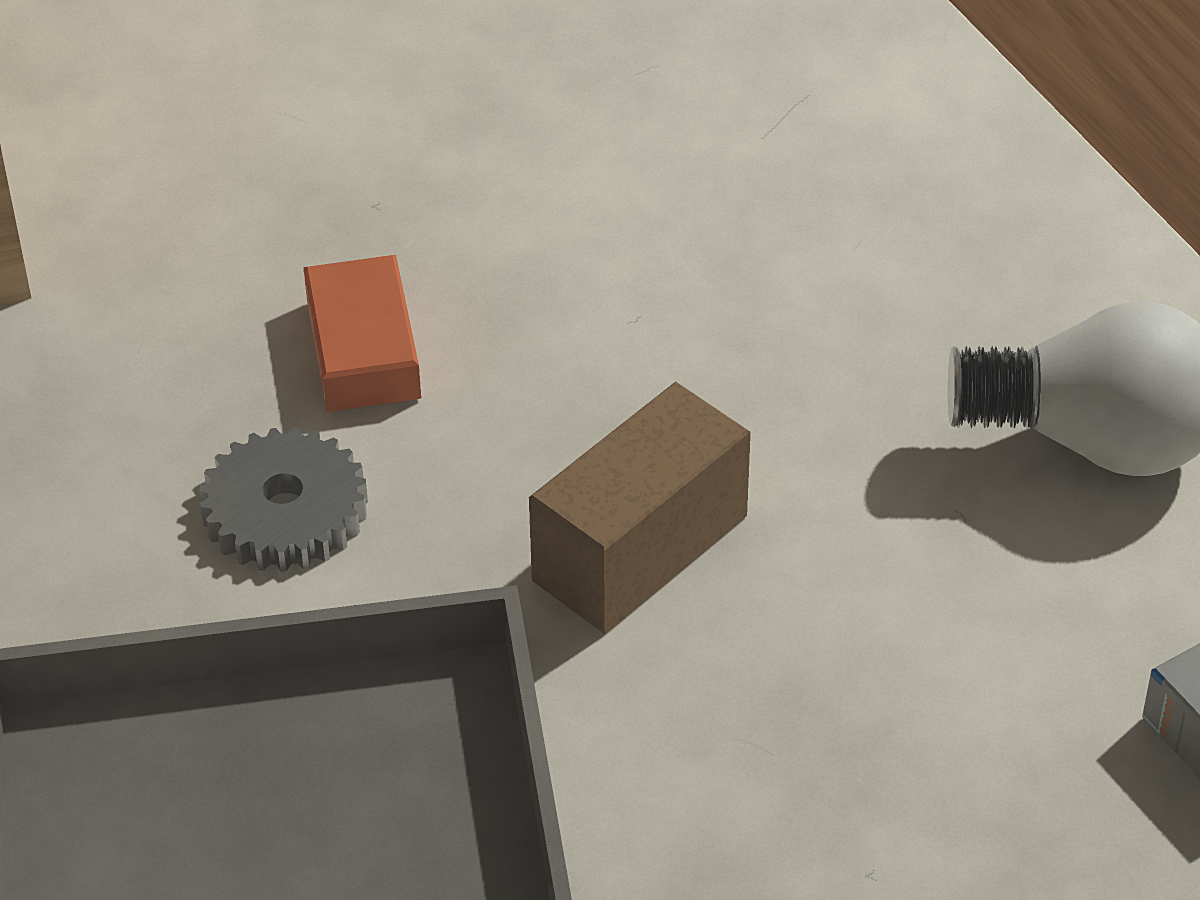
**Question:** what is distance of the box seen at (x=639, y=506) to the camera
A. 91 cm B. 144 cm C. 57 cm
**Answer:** A.

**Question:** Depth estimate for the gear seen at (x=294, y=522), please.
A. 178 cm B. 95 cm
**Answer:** B.

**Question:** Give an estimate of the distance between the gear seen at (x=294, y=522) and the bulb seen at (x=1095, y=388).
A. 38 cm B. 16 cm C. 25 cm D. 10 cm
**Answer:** C.

